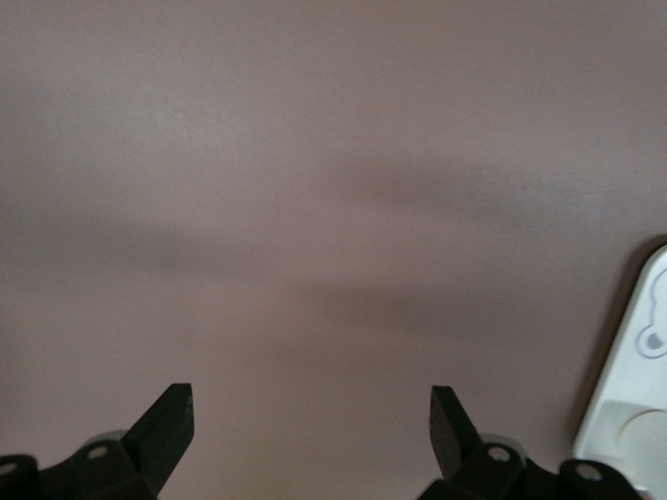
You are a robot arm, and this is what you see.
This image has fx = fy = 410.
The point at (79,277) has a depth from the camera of 310 millimeters.
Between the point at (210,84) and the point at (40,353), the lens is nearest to the point at (210,84).
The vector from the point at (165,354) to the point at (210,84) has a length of 212 millimeters.
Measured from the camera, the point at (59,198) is 296 millimeters away.
